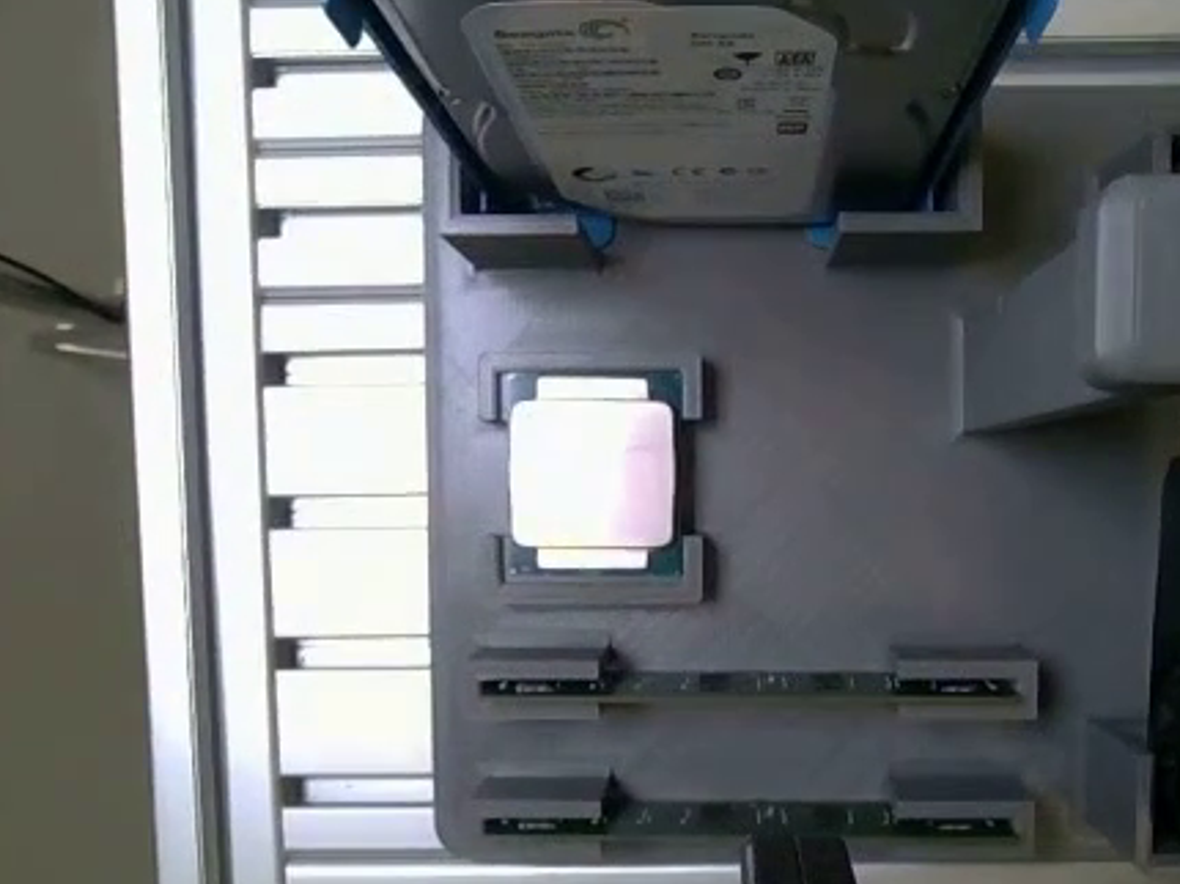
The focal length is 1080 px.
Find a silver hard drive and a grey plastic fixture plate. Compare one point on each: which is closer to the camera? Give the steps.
Silver hard drive: pixel (659, 67), depth ≈ 18.6 cm
Grey plastic fixture plate: pixel (797, 495), depth ≈ 29.1 cm
Compare the depths: 18.6 < 29.1
Closer to the camera: silver hard drive
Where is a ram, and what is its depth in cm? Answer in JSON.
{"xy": [753, 684], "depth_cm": 28.9}
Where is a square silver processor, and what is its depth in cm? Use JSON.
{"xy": [591, 476], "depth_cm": 27.8}
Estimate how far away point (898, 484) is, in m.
0.290
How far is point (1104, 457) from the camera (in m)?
0.288
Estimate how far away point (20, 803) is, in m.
1.199
